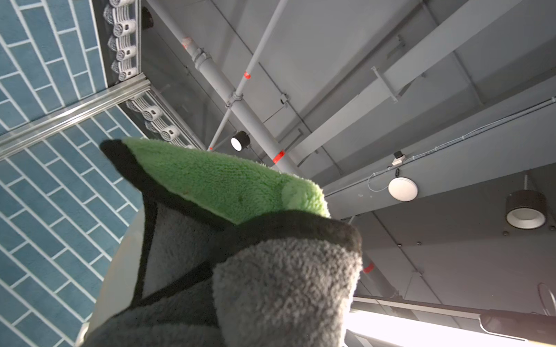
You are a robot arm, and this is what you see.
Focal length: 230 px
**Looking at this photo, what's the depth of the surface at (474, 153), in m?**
1.507

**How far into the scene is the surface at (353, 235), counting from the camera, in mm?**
65

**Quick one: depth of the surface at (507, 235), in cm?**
204.0

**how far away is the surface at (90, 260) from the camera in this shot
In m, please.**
0.579

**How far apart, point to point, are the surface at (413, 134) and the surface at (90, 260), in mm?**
2393

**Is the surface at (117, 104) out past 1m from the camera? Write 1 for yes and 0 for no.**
0

